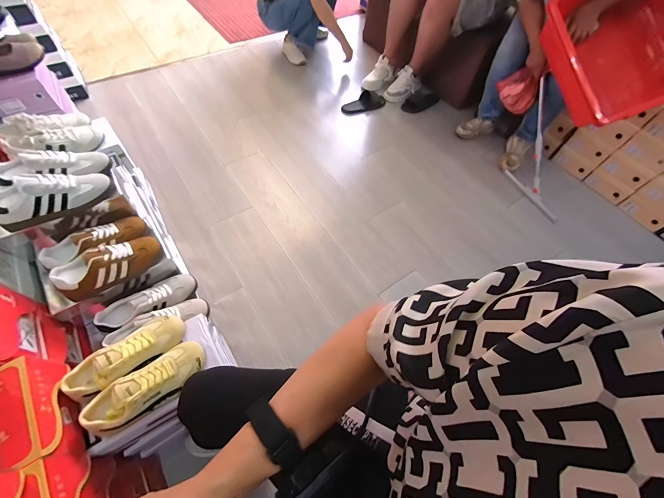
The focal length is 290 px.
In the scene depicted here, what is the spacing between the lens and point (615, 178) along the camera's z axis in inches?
52.00

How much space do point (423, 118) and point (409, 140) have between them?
0.220m

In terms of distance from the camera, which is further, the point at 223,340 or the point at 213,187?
the point at 213,187

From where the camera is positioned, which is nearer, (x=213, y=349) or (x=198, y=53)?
(x=213, y=349)

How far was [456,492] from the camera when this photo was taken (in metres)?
0.174

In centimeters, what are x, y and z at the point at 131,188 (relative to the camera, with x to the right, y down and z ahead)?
(-60.5, -18.4, 87.6)

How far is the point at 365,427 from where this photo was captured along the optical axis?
37.1 cm

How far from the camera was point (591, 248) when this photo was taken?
121.7cm

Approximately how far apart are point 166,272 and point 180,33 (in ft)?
6.451

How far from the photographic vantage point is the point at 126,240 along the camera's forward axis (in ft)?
2.406

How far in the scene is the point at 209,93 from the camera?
163.9cm

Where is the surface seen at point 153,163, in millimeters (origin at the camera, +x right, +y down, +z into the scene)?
(-821, -396, 1333)

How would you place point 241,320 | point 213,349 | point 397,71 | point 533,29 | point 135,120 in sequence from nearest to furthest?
point 213,349, point 241,320, point 533,29, point 135,120, point 397,71

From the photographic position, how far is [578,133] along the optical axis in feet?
4.473

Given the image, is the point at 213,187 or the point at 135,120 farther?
the point at 135,120

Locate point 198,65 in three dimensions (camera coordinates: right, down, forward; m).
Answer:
(-0.798, -1.091, 1.725)

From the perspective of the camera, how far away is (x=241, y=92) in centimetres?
165.7

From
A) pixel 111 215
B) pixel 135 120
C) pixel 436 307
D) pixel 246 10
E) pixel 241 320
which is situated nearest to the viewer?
pixel 436 307

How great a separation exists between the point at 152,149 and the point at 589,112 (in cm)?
183.2

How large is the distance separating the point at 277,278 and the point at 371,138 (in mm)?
938

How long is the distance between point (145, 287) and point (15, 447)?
0.391 m

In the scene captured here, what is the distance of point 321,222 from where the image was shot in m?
1.238

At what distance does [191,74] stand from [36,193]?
1.412 meters
